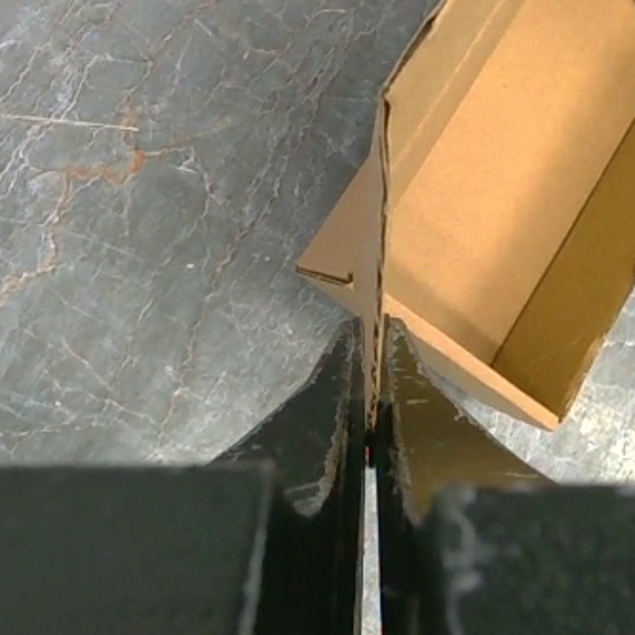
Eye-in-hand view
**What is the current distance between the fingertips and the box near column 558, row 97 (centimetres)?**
18.3 centimetres.

